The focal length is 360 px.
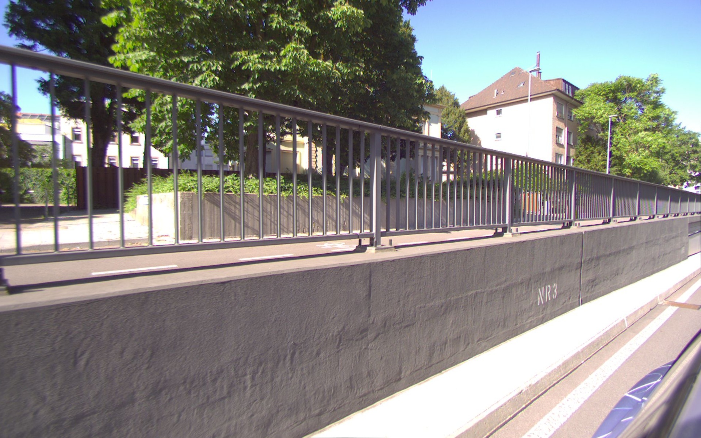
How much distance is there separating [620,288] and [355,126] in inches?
267

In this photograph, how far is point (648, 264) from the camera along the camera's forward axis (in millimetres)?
8439

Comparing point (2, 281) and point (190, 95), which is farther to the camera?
point (2, 281)

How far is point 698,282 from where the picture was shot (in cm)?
866

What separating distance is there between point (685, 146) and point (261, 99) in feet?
225

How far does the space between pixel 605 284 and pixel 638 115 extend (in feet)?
159

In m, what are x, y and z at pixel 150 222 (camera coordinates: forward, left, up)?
(9.16, 4.95, -0.17)

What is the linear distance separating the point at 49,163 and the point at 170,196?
150 feet

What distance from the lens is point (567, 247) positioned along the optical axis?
16.3 feet

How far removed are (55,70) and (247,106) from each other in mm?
924

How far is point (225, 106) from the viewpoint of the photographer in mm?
2175

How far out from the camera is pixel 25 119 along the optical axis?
1.59m

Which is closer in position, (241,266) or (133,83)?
(133,83)

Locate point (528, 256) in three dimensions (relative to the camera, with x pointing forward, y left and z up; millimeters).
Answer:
(4167, -2103, -462)

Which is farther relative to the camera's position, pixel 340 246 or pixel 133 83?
pixel 340 246

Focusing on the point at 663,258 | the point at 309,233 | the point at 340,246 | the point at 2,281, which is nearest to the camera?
the point at 309,233

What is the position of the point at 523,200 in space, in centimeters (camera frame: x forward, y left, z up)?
(486, -239, 19)

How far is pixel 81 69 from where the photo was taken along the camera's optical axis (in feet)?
5.50

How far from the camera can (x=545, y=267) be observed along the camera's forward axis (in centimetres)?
450

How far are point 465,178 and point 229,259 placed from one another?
391cm

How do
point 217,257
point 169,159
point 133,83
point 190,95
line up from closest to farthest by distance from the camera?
point 133,83
point 190,95
point 217,257
point 169,159

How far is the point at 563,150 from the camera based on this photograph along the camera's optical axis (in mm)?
40855

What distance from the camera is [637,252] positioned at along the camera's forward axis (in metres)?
7.64
